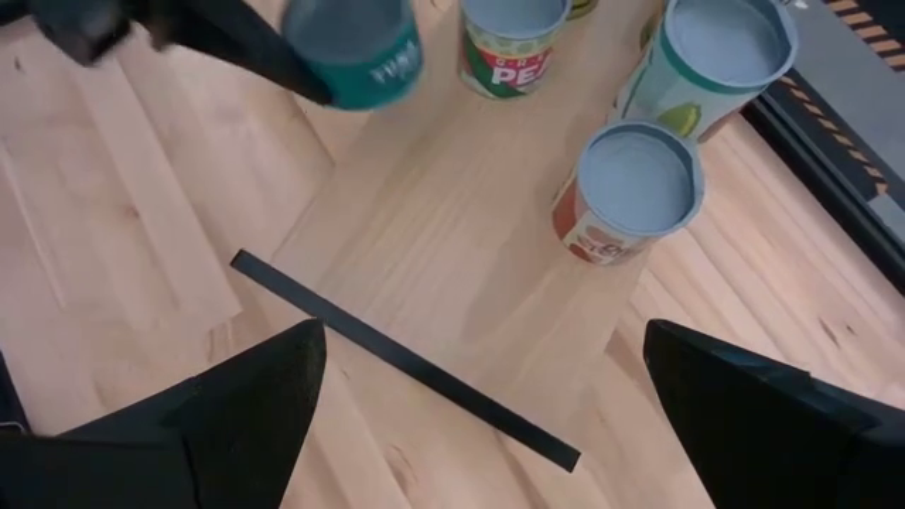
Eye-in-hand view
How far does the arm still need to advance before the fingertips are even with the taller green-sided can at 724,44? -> around 154 mm
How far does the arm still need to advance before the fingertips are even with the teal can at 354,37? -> around 132 mm
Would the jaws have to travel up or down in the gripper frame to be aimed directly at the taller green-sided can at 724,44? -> up
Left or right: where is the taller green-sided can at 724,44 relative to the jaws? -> right
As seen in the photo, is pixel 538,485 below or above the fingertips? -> below
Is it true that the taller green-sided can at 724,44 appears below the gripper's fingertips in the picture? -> no
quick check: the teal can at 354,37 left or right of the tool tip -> left
